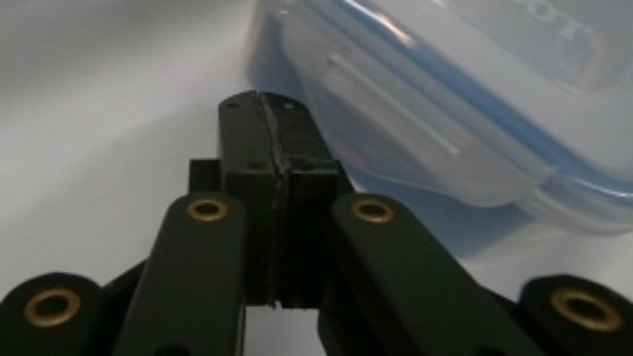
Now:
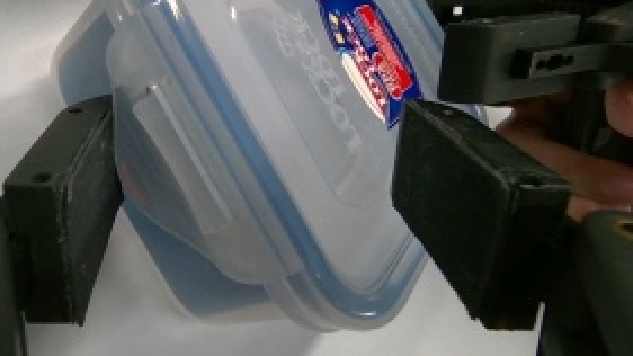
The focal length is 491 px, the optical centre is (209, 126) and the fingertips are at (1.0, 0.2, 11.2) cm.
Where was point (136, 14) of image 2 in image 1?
[295, 3]
